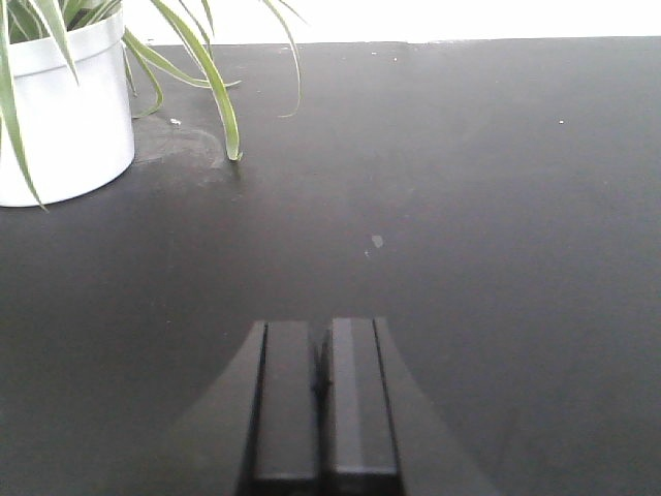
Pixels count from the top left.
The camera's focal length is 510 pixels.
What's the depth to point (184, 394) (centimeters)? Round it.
26 cm

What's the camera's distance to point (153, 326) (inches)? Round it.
12 in

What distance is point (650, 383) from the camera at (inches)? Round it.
10 in

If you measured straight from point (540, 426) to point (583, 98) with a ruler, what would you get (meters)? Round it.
0.43 m

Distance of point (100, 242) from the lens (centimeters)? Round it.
37 cm

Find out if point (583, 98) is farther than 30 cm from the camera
yes

